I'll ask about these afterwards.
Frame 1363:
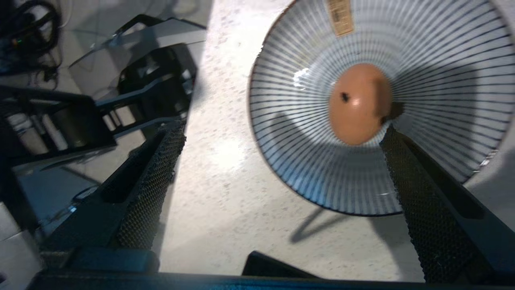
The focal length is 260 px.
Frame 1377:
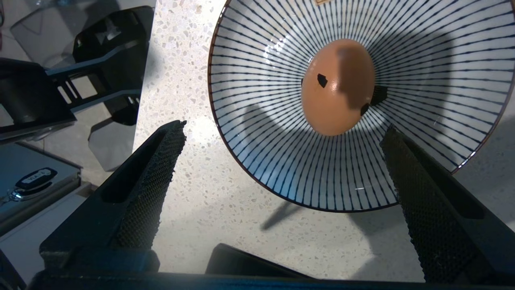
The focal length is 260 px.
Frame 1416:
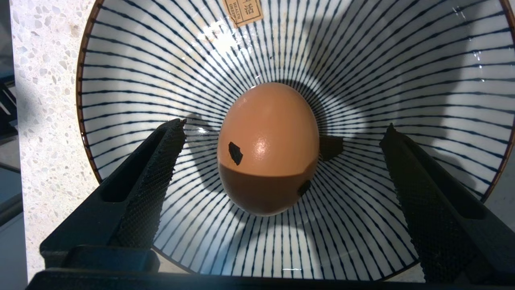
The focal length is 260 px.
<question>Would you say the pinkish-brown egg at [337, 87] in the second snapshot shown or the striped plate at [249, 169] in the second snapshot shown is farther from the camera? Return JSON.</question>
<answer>{"answer": "striped plate"}</answer>
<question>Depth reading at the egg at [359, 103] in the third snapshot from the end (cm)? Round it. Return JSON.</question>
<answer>{"answer_cm": 17}</answer>
